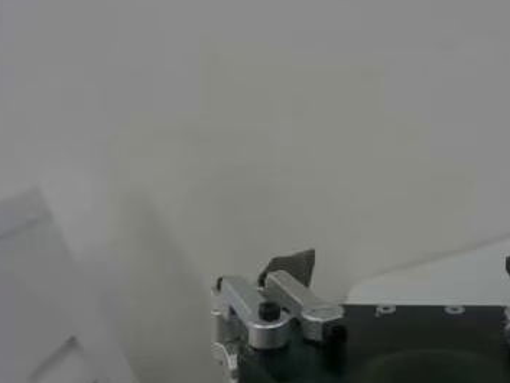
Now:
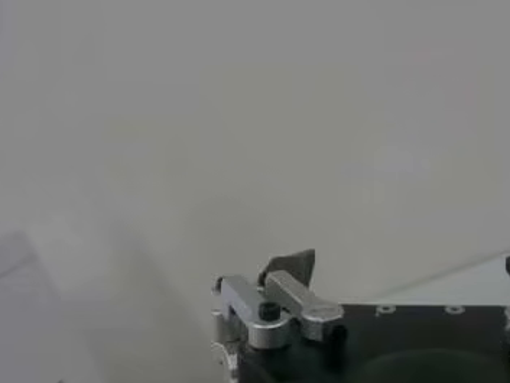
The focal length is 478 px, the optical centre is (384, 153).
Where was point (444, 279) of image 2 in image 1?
[454, 256]
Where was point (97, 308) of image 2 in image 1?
[110, 270]
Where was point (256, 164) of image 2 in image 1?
[271, 133]
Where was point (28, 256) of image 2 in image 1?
[44, 214]
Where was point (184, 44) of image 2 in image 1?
[203, 9]
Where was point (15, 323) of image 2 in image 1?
[31, 278]
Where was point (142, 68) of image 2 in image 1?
[160, 32]
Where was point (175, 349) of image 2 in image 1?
[185, 313]
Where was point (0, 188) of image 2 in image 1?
[18, 147]
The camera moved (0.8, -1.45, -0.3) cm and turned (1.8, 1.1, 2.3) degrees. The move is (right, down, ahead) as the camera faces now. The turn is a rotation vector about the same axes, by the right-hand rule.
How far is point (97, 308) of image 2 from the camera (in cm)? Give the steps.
Same point in image 1: (110, 270)
Lens distortion: small
With the camera's turn undone = (110, 270) rotated by (-1.8, -1.1, -2.3) degrees = (101, 299)
Disparity in y = 299 − 308 = -9 px, too small to triangulate
Depth ≈ 69.8 cm
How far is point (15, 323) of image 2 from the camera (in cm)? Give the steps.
Same point in image 1: (31, 278)
Lens distortion: too large to triangulate
Depth ≈ 53.9 cm
